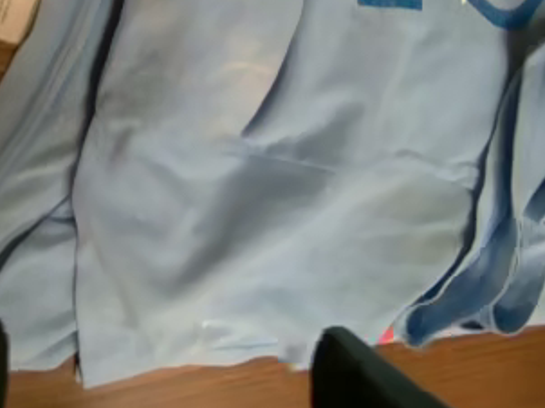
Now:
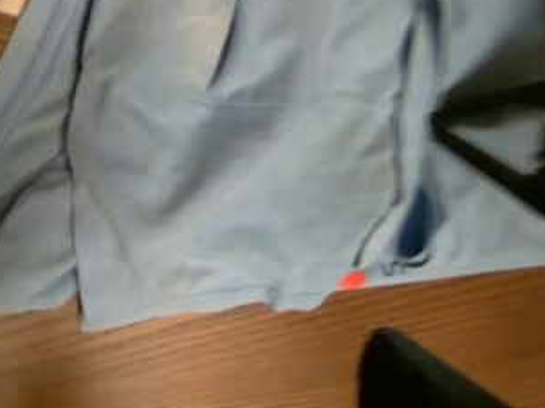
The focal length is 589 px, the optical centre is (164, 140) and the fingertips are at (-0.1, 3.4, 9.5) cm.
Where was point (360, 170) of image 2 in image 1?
[412, 238]
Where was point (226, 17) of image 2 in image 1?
[276, 61]
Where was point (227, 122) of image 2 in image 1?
[263, 178]
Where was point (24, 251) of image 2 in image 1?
[17, 313]
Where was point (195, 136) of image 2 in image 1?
[223, 191]
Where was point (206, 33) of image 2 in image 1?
[250, 81]
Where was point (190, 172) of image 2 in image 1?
[215, 234]
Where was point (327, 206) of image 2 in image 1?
[368, 272]
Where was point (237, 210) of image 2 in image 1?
[263, 272]
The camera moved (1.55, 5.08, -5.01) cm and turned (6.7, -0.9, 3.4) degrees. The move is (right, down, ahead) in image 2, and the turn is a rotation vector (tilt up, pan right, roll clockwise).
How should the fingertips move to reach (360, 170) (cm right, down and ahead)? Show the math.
Match in image 1: (412, 238)
Lens distortion: small
With the camera's turn undone = (412, 238) rotated by (-6.7, 0.9, -3.4) degrees = (437, 296)
Parallax in y = 296 - 170 = 126 px
Pixels from centre = 296 - 140 = 156 px
Depth = (focal length * move down - pixels from centre * move ahead) / parallax = (589 * 5.08 - 156 * (-5.01)) / 126 = (2992.12 - (-781.56)) / 126 = 3773.68 / 126 = 29.9 cm
Right of the camera = (x - centre x) * depth / focal length = (360 - 164) * 29.9 / 589 = 9.9 cm
Down from the camera = (y - centre y) * depth / focal length = (170 - 140) * 29.9 / 589 = 1.5 cm
Offset = (right, down, depth) - fingertips = (9.9, 1.5, 29.9) - (-0.1, 3.4, 9.5) = (10.0, -1.9, 20.4) cm
If I closed now, would that point be between the fingertips? no
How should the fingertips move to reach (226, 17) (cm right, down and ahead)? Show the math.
Match in image 1: (276, 61)
Lens distortion: small
With the camera's turn undone = (276, 61) rotated by (-6.7, 0.9, -3.4) degrees = (282, 123)
Parallax in y = 123 - 17 = 106 px
Pixels from centre = 123 - 140 = -17 px
Depth = (focal length * move down - pixels from centre * move ahead) / parallax = (589 * 5.08 - (-17) * (-5.01)) / 106 = (2992.12 - 85.17) / 106 = 2906.95 / 106 = 27.4 cm
Right of the camera = (x - centre x) * depth / focal length = (226 - 164) * 27.4 / 589 = 2.9 cm
Down from the camera = (y - centre y) * depth / focal length = (17 - 140) * 27.4 / 589 = -5.7 cm
Offset = (right, down, depth) - fingertips = (2.9, -5.7, 27.4) - (-0.1, 3.4, 9.5) = (3.0, -9.1, 17.9) cm
If I closed now, would that point be between the fingertips? no
